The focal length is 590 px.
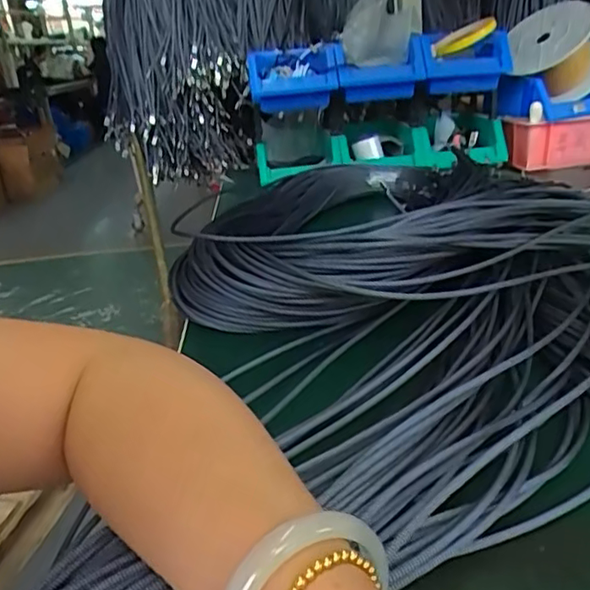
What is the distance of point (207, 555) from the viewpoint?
208 mm

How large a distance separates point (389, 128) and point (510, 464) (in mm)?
812

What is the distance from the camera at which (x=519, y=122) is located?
0.904 metres

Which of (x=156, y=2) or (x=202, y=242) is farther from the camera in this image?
(x=156, y=2)

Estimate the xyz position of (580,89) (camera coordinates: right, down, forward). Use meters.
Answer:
(0.419, -0.302, 0.864)

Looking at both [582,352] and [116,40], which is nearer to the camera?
[582,352]

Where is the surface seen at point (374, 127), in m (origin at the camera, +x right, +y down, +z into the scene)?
(0.147, -0.310, 1.087)

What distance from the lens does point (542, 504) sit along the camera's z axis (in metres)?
0.284

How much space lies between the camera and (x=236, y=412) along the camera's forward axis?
0.845ft

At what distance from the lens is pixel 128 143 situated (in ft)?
4.877

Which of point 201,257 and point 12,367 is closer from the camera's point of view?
point 12,367

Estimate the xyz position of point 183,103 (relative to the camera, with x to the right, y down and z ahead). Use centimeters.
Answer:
(-22.9, -39.4, 121.1)

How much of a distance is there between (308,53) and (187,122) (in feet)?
1.170

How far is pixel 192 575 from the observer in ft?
0.704

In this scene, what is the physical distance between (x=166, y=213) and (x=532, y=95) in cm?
87.3

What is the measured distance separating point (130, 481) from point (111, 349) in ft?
0.254

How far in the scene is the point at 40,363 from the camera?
0.275 m

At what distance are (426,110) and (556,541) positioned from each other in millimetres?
839

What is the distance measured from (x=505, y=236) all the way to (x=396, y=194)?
13.17 inches

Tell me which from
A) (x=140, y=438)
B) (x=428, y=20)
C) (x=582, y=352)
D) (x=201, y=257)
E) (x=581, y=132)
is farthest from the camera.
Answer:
(x=428, y=20)

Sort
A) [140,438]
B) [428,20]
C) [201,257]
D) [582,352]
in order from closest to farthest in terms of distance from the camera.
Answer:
[140,438], [582,352], [201,257], [428,20]

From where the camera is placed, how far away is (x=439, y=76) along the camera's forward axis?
858mm

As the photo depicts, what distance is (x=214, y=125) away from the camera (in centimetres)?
125.1
